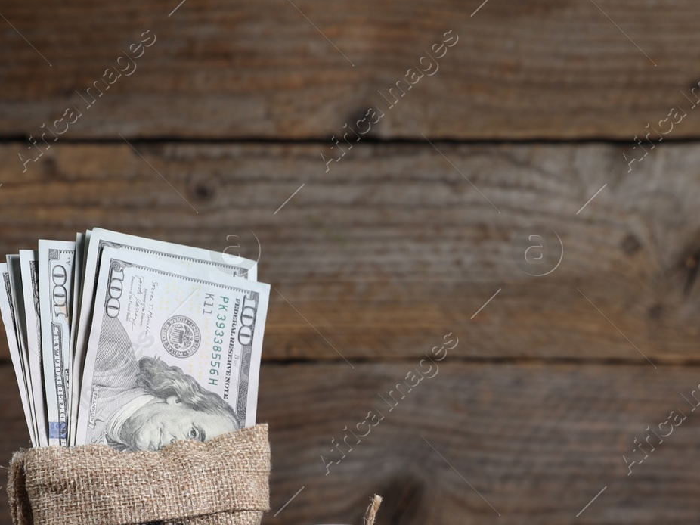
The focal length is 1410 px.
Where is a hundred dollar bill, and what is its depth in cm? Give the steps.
Pixel: (144, 248)
Endpoints: (75, 321), (200, 248)
Size in the image = √((200 − 75)² + (321 − 248)²) = 145 px
True size ≈ 5.4 cm
Depth = focal length × true size / size in the image = 1410 × 5.4 / 145 = 52.5 cm
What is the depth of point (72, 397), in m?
0.517
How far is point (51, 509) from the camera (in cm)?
50.4
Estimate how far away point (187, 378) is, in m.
0.537
